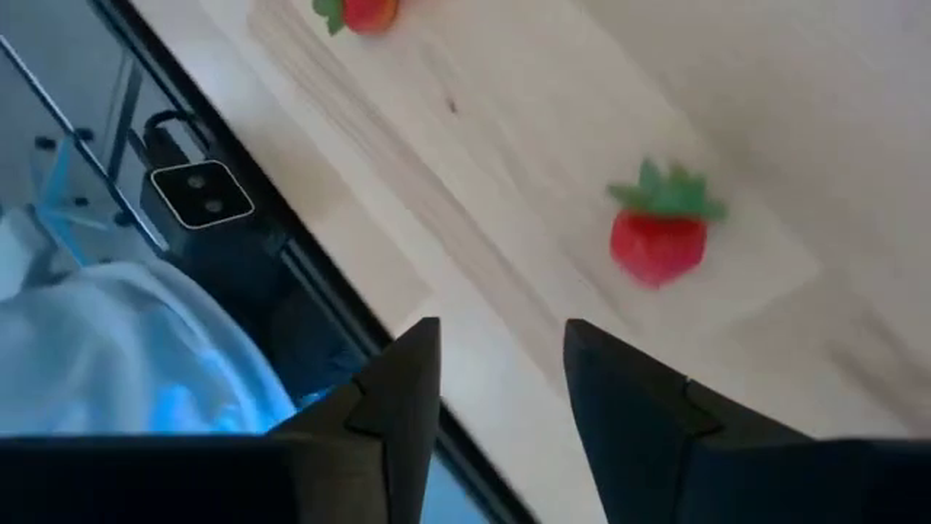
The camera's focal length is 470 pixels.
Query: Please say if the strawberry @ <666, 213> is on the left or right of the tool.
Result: right
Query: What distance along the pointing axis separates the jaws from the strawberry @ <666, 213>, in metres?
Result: 0.074
